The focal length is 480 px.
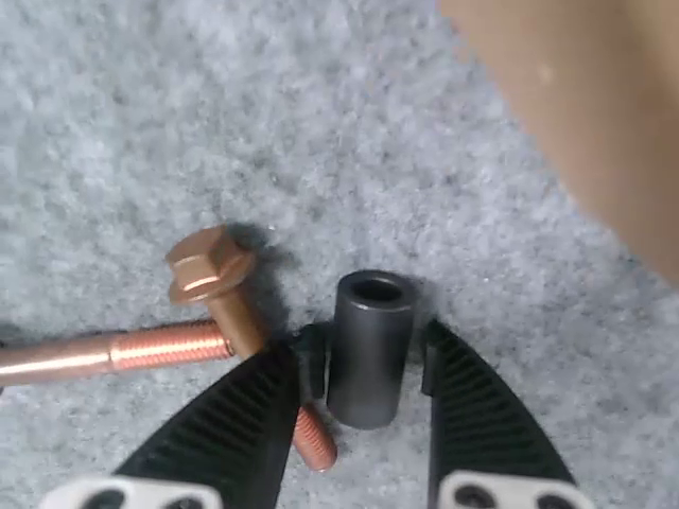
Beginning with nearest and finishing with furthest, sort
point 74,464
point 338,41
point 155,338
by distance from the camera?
point 338,41
point 155,338
point 74,464

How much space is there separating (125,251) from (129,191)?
15 millimetres

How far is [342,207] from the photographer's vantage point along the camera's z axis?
10.4cm

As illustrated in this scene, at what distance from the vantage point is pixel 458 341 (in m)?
0.112

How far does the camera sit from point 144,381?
130 mm

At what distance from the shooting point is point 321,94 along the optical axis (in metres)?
0.094

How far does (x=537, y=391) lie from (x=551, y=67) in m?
0.080

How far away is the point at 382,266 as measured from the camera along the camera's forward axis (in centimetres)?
11.1

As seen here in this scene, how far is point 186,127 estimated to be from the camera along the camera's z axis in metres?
0.098

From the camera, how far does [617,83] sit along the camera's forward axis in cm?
9.1

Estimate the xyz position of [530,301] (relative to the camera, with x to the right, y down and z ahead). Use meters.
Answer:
(0.043, 0.011, 0.113)

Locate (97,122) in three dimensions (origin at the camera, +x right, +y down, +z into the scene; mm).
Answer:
(-52, -27, 98)

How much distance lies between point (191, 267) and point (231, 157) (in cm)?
2.5

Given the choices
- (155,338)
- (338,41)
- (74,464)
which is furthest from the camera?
(74,464)

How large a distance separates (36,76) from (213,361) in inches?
2.94

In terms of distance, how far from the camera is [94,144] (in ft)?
0.330

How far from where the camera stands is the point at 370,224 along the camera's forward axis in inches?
4.17

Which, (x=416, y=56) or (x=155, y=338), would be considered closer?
(x=416, y=56)

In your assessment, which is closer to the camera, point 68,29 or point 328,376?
point 68,29

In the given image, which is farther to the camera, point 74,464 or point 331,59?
point 74,464

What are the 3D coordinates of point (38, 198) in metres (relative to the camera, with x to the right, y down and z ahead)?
(-0.069, -0.012, 0.107)

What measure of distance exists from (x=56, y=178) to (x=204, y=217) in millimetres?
32
